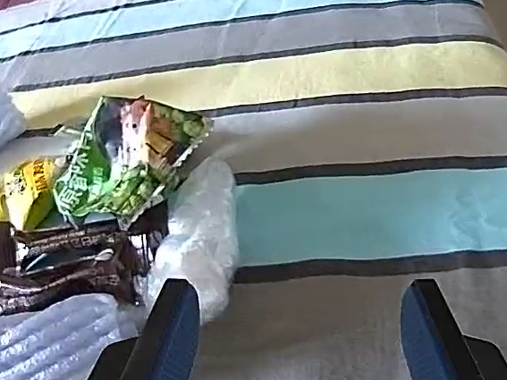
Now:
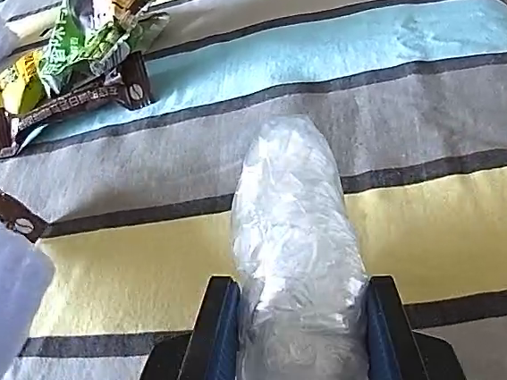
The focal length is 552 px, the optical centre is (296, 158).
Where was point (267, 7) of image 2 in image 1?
[306, 146]
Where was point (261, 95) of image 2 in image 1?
[298, 268]
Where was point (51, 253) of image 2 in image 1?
out of view
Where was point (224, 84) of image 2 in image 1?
[256, 244]
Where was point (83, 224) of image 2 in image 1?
out of view
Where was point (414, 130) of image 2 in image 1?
hidden
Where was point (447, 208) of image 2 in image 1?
out of view
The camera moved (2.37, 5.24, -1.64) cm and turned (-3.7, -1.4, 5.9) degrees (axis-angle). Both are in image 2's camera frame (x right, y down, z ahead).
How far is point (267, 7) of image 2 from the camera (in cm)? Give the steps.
Same point in image 1: (306, 146)
Lens distortion: small
Without the rotation = (306, 146) rotated by (3.7, 1.4, -5.9) degrees = (316, 109)
Shift in y = 109 - 7 = 102 px
Pixels from centre = 109 - 158 = -49 px
Depth = (focal length * move down - pixels from centre * move ahead) / shift = (552 * 5.24 - (-49) * (-1.64)) / 102 = (2892.48 - 80.36) / 102 = 2812.12 / 102 = 27.6 cm
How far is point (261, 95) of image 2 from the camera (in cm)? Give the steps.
Same point in image 1: (298, 268)
Lens distortion: small
Without the rotation = (298, 268) rotated by (3.7, 1.4, -5.9) degrees = (321, 230)
Shift in y = 230 - 95 = 135 px
Pixels from centre = 230 - 158 = 72 px
Depth = (focal length * move down - pixels from centre * move ahead) / shift = (552 * 5.24 - 72 * (-1.64)) / 135 = (2892.48 - (-118.08)) / 135 = 3010.56 / 135 = 22.3 cm
